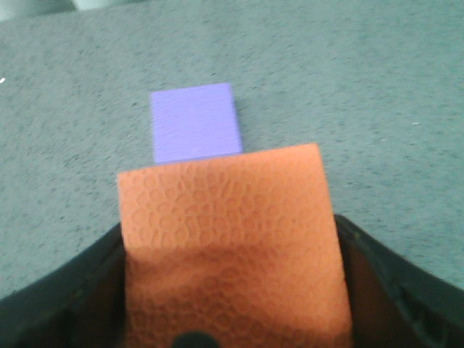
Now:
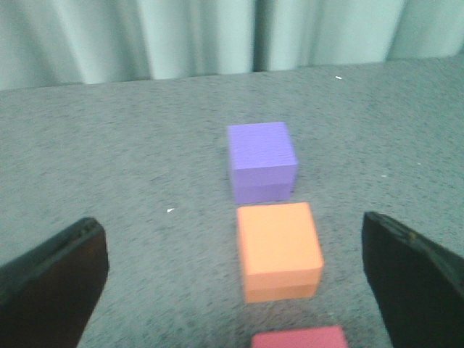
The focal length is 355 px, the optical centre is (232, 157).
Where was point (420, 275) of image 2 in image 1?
on the gripper
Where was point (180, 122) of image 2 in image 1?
[107, 74]
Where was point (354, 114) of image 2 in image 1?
[337, 52]
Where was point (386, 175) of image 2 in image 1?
[370, 142]
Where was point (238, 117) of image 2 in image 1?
[183, 64]
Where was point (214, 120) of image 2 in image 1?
[153, 69]
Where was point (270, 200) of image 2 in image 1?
hidden
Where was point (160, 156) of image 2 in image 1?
[80, 126]
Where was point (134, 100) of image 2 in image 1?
[48, 43]
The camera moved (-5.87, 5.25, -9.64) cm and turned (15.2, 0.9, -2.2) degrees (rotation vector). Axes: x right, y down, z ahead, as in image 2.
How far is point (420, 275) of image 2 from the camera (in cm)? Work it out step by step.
In image 1: it moves with the camera, so can't triangulate
Depth ≈ 7.4 cm
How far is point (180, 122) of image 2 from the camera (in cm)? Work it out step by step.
In image 1: (107, 74)
Lens distortion: small
Without the rotation = (107, 74) rotated by (-15.2, -0.9, 2.2) degrees = (106, 165)
Parallax in x = 106 − 180 = -74 px
Pixels from centre = 106 − 232 = -126 px
Depth = (focal length × move right − pixels from centre × move ahead) / parallax = (355 × (-5.87) − (-126) × (-9.64)) / (-74) = (-2083.85 − 1214.64) / (-74) = -3298.49 / (-74) = 44.6 cm
